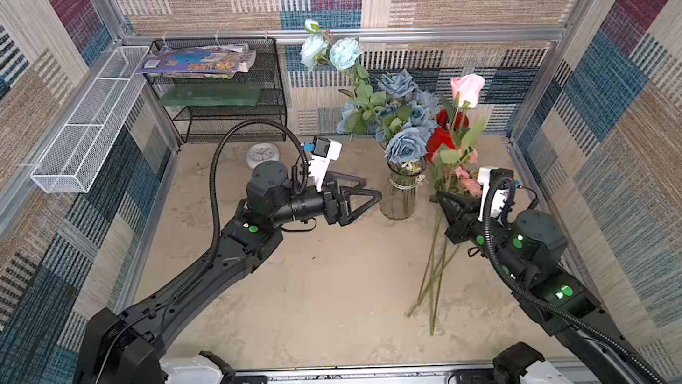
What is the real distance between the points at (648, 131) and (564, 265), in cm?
40.0
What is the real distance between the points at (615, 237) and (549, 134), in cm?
36.0
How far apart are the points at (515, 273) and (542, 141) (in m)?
0.717
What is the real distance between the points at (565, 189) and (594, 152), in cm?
15.7
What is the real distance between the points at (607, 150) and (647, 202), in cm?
15.9
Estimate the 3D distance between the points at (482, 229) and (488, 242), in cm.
1.8
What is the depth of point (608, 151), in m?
0.850
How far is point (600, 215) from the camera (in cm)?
88.6
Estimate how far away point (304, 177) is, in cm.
62.6
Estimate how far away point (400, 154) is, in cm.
74.3
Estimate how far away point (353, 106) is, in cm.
82.2
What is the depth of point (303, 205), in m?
0.618
